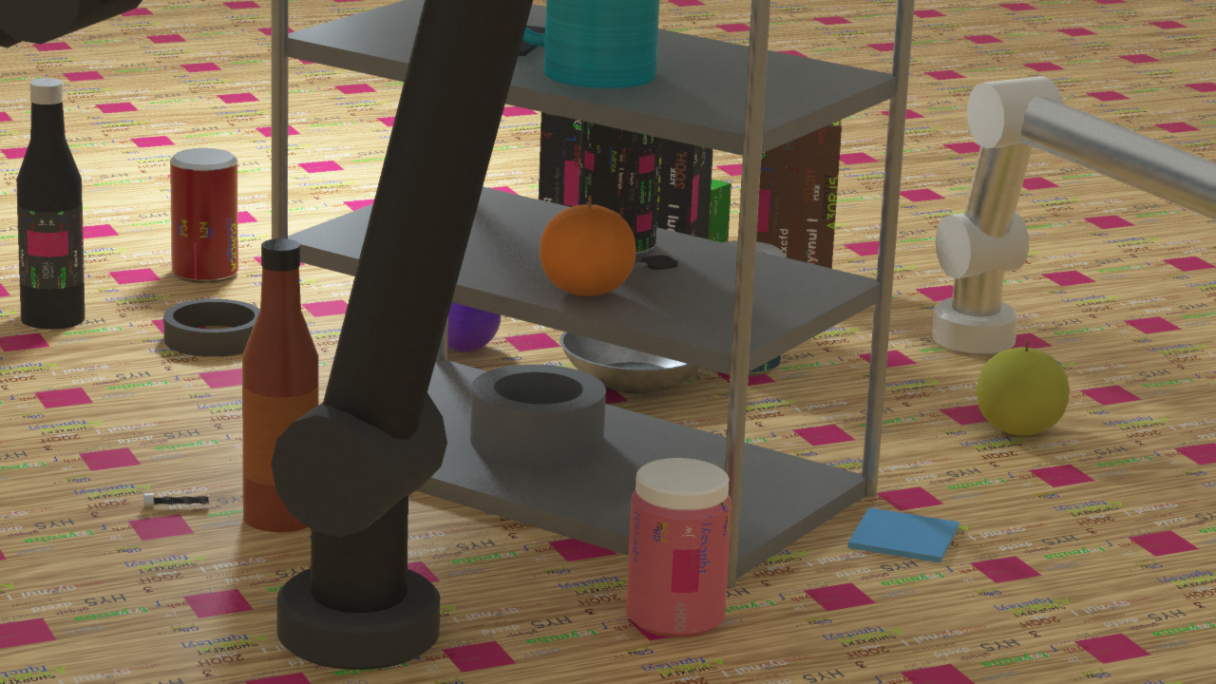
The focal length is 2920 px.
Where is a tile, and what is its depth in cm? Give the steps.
Pixel: (903, 535)
Opposite edges: (856, 527), (950, 542)
Size in the image = √((950 − 856)² + (542 − 527)²) = 95 px
Actual size ≈ 7.7 cm
Distance = focal length × actual size / size in the image = 2920 × 7.7 / 95 = 236.7 cm
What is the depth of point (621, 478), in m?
2.410
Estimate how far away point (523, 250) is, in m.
2.414
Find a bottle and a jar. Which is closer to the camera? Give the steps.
Bottle: pixel (49, 218), depth ≈ 269.9 cm
Jar: pixel (678, 547), depth ≈ 213.6 cm
Depths: 213.6 < 269.9
Answer: jar
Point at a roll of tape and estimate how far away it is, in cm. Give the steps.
Pixel: (538, 415)
Opposite edges: (470, 415), (604, 415)
Size in the image = 604 − 470 = 134 px
Actual size ≈ 11.2 cm
Distance = focal length × actual size / size in the image = 2920 × 11.2 / 134 = 244.1 cm
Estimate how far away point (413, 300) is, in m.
2.010
